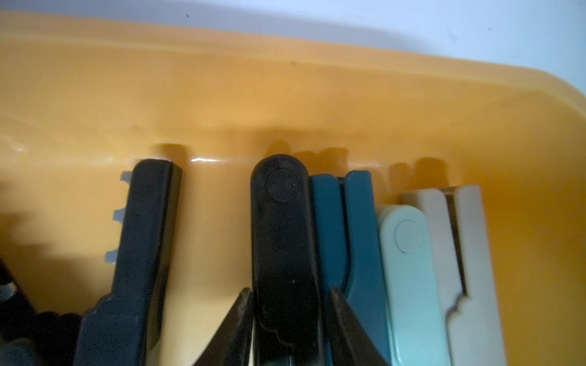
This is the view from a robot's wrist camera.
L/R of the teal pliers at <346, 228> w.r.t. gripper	right
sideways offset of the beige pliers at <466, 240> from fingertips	0.097 metres to the right
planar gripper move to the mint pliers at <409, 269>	0.061 metres to the right, then 0.001 metres up
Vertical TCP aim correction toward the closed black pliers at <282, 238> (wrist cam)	up
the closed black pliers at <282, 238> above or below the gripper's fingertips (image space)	above
